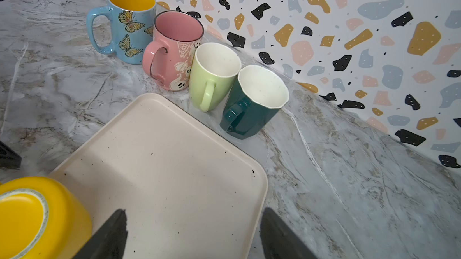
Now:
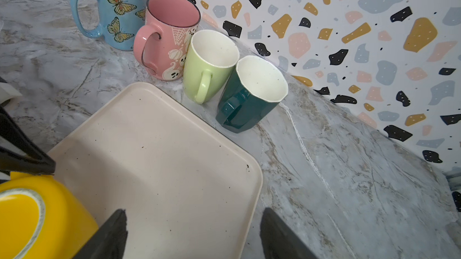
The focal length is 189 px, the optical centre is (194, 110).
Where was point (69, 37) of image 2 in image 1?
[85, 54]
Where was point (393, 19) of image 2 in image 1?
[394, 24]
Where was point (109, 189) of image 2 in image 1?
[121, 193]
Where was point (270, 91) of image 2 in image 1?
[272, 98]
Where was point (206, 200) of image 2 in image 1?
[212, 204]
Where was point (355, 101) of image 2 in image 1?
[362, 106]
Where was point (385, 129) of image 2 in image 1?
[396, 134]
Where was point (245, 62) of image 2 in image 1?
[247, 72]
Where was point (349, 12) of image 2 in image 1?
[350, 19]
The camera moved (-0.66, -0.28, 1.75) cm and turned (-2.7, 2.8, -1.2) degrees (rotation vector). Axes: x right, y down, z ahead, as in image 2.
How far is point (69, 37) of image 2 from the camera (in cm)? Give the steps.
Match in image 1: (85, 54)
Lens distortion: small, but non-square pixels can throw off triangulation
Depth ≈ 36.5 cm
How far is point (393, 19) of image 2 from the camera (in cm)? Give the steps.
Match in image 1: (394, 24)
Lens distortion: small, but non-square pixels can throw off triangulation
Depth ≈ 37.2 cm
